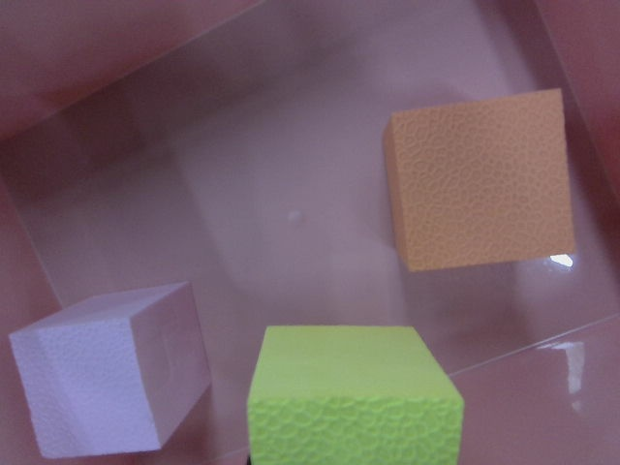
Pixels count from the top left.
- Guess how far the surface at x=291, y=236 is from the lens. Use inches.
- roughly 9.4 in
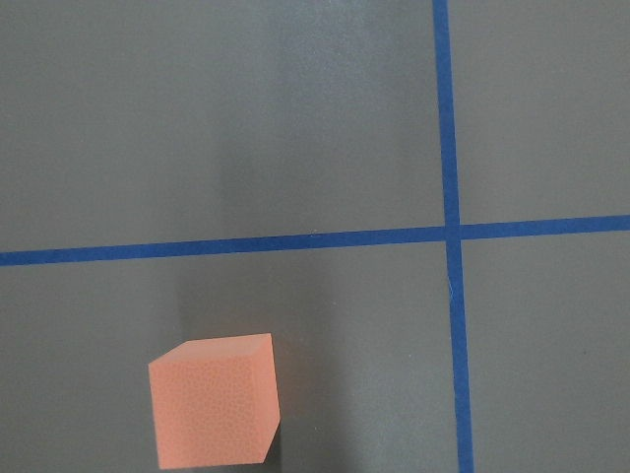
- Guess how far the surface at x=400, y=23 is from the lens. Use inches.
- roughly 12.2 in
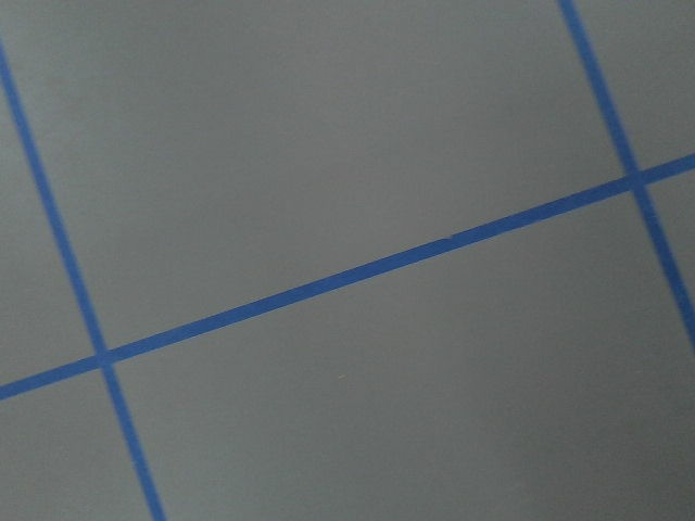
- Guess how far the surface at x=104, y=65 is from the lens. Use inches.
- roughly 14.9 in
